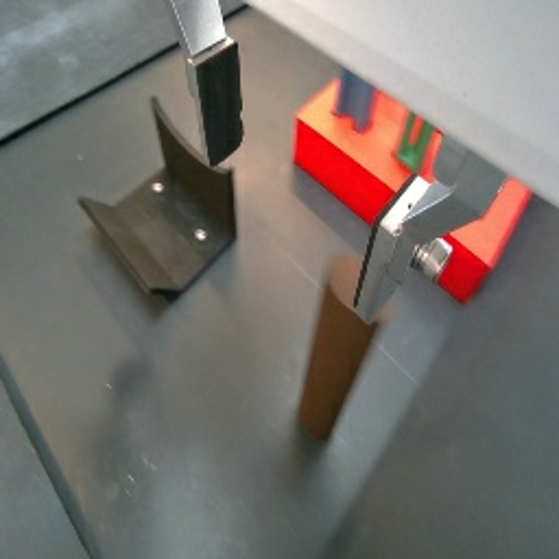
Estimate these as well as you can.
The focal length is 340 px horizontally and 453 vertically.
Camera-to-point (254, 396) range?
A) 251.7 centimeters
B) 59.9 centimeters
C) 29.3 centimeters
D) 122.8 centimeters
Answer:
C
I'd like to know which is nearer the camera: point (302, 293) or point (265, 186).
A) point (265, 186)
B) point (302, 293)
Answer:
B
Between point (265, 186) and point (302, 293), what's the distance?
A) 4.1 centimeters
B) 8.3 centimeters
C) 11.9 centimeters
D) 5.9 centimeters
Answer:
C
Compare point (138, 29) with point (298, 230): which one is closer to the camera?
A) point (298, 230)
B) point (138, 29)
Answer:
A
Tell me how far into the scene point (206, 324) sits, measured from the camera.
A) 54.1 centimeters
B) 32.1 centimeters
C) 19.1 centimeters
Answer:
B
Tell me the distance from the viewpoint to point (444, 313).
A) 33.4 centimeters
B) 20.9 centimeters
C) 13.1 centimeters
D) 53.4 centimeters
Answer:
A
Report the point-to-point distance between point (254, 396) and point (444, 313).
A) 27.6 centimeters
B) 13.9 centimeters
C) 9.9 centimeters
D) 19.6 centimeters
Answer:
D
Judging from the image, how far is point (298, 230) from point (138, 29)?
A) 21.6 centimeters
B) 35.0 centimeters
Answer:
B
